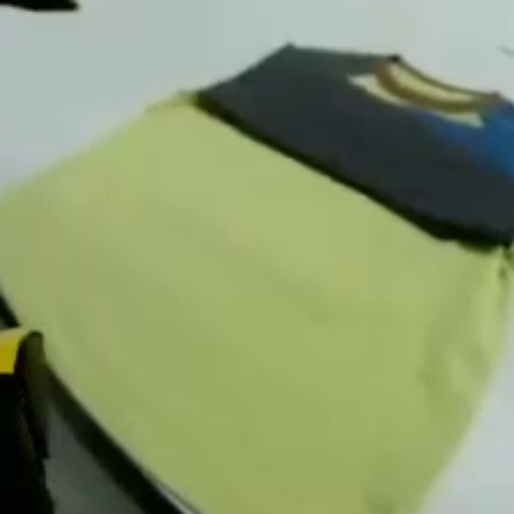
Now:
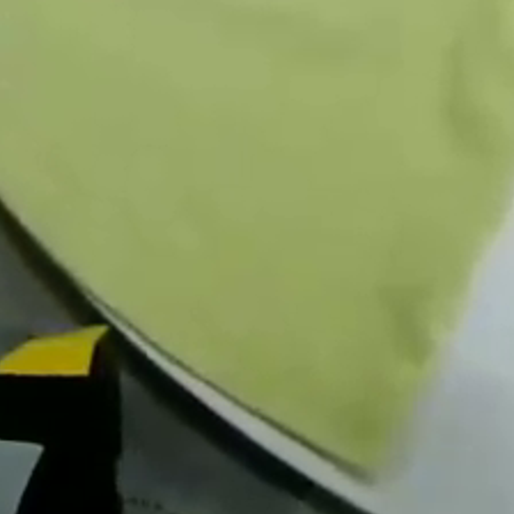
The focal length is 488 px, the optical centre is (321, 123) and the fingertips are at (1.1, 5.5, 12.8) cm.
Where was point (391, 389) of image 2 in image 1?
out of view
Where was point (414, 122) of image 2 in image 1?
[397, 386]
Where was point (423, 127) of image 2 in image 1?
[403, 390]
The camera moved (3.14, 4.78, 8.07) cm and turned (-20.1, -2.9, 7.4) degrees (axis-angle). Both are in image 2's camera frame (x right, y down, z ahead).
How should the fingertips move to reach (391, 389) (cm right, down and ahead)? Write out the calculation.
Match in image 1: out of view, so can't triangulate
Depth ~ 13.0 cm
Right of the camera ~ 2.1 cm
Down from the camera ~ 8.0 cm
From the fingertips = (right, down, depth) - fingertips = (2.1, 8.0, 13.0) - (1.1, 5.5, 12.8) = (1.0, 2.5, 0.2) cm
Between the fingers? no
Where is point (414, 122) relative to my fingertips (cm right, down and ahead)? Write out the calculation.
Match in image 1: (397, 386)
Lens distortion: too large to triangulate
Depth ~ 18.6 cm
Right of the camera = (x - centre x) * depth / focal length = (414 - 321) * 18.6 / 488 = 3.5 cm
Down from the camera = (y - centre y) * depth / focal length = (122 - 123) * 18.6 / 488 = 0.0 cm
From the fingertips = (right, down, depth) - fingertips = (3.5, 0.0, 18.6) - (1.1, 5.5, 12.8) = (2.4, -5.5, 5.8) cm
Between the fingers? no
